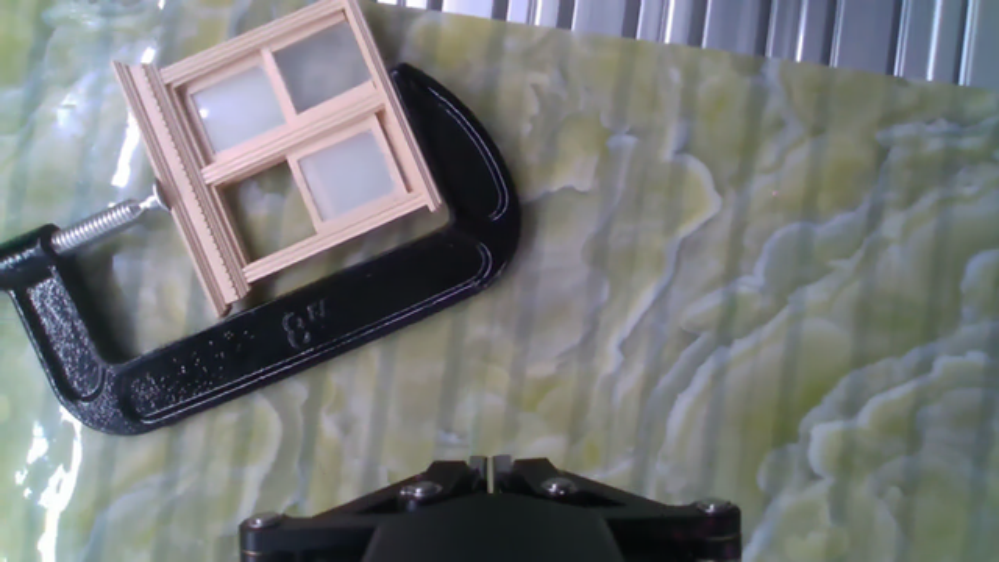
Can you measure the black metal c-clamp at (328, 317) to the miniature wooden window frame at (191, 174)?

Roughly 11.5 centimeters.

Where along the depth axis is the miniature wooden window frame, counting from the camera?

41.2 centimeters or so.

